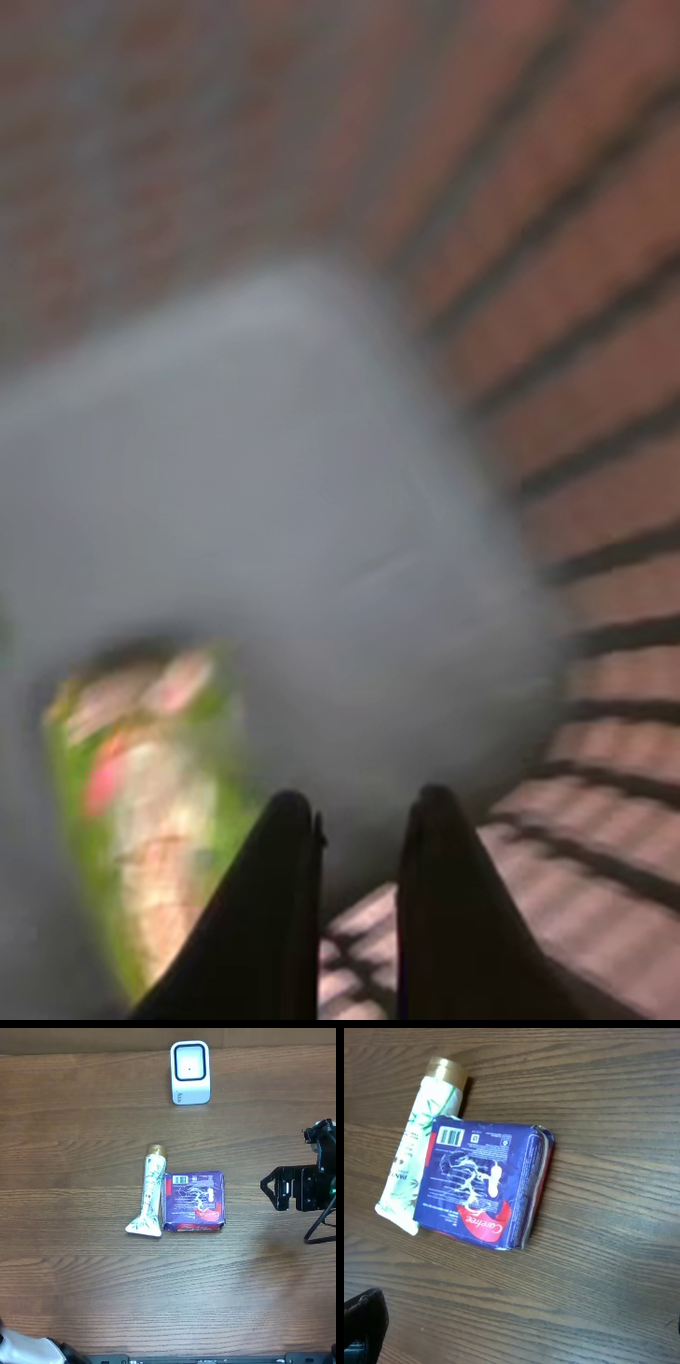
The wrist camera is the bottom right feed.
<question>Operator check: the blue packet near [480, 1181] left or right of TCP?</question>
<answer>Left</answer>
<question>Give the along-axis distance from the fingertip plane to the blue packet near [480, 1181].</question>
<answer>198 mm</answer>
